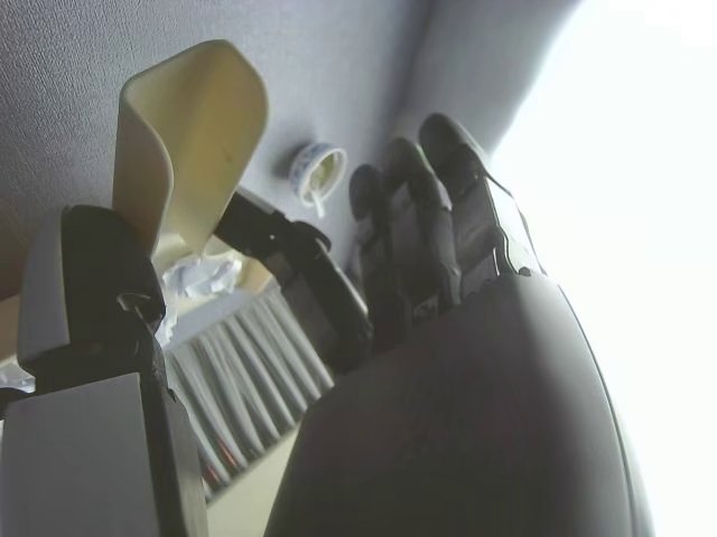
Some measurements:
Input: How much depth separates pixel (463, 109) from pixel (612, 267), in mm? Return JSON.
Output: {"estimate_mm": 56}
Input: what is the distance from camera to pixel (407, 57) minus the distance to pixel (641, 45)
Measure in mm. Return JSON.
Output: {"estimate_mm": 56}
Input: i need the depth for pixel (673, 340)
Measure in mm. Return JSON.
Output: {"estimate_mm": 354}
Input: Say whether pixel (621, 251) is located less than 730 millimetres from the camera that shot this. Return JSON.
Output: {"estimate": true}
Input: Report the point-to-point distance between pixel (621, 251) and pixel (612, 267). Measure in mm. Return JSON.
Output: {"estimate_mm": 22}
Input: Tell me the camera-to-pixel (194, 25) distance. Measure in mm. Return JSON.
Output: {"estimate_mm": 132}
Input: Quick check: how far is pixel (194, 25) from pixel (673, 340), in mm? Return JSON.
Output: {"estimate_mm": 440}
